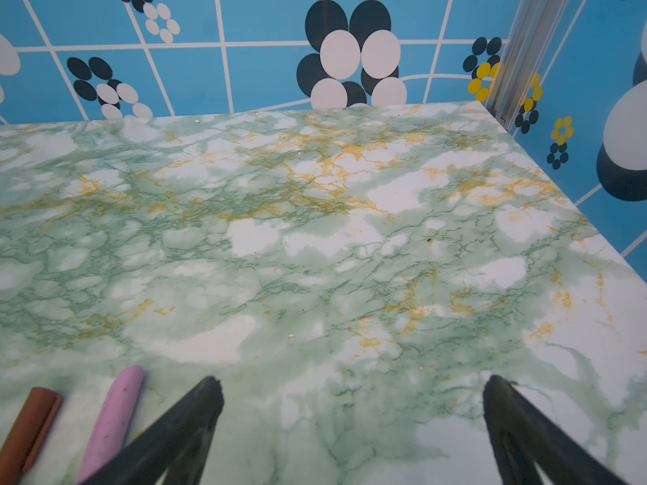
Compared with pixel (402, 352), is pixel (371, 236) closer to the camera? no
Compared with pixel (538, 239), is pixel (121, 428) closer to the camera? yes
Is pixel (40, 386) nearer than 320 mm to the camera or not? yes
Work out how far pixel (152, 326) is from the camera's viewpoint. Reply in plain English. Looks like 198 mm.
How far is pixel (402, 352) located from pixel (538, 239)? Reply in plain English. Looks like 158 mm.
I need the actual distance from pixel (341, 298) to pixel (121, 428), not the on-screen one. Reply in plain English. Straight line: 137 mm.
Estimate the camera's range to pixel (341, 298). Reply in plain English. Around 199 mm.
